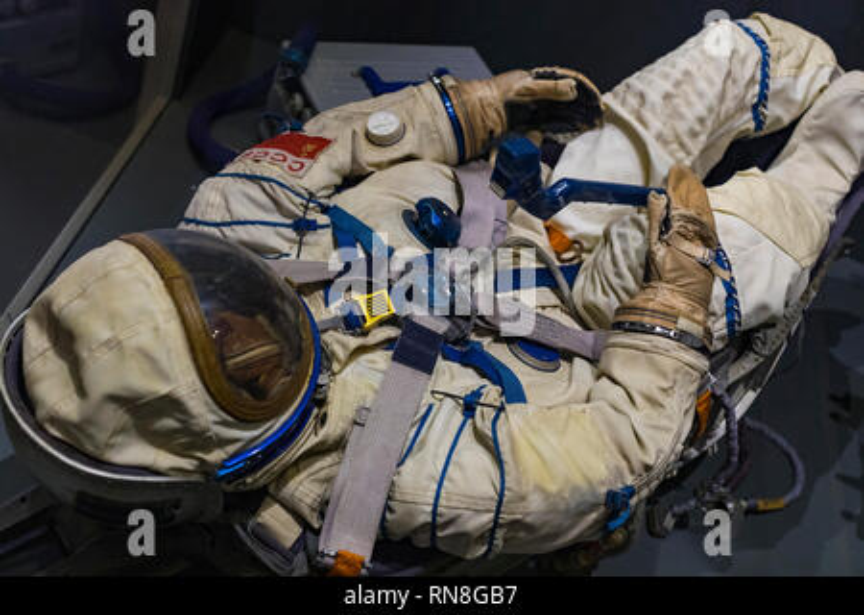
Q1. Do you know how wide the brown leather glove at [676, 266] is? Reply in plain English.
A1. To grasp the brown leather glove at [676, 266], the gripper must open about 0.10 m.

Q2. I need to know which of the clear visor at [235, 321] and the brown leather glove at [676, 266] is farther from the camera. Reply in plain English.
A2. For the clear visor at [235, 321] versus the brown leather glove at [676, 266], the deeper object is the brown leather glove.

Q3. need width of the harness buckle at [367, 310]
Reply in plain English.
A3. The true width of the harness buckle at [367, 310] is 0.04 m.

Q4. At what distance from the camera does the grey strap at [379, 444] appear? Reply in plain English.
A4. Along the camera's viewing axis, the grey strap at [379, 444] is 1.52 m out.

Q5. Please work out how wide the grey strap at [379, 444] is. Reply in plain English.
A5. The breadth of the grey strap at [379, 444] is about 0.06 m.

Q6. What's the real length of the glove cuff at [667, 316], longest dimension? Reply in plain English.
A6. The longest side of the glove cuff at [667, 316] is approximately 0.12 m.

